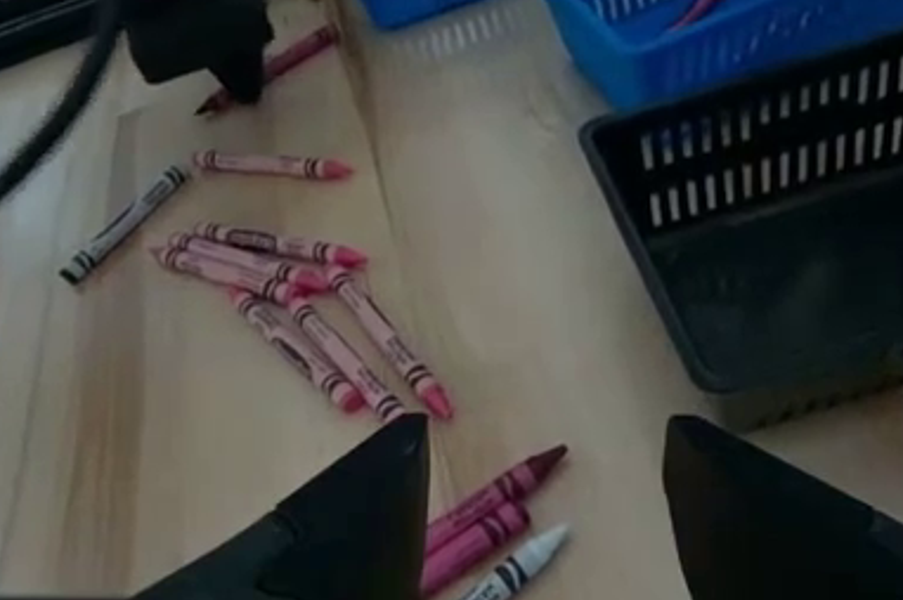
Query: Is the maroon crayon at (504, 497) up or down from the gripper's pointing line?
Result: Down.
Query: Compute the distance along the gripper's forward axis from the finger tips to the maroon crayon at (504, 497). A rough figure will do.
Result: 10 cm.
